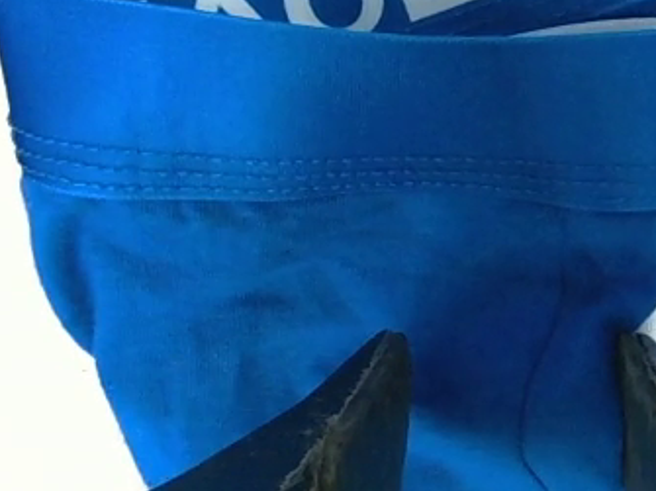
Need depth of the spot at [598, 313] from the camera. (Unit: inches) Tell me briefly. The spot at [598, 313] has a depth from the camera of 5 in.
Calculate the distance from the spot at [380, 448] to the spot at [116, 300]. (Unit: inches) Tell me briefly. The real-world distance between the spot at [380, 448] and the spot at [116, 300] is approximately 3 in.
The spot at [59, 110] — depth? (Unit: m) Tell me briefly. From the viewpoint of this photo, the spot at [59, 110] is 0.14 m away.
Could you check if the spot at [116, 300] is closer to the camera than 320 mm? Yes
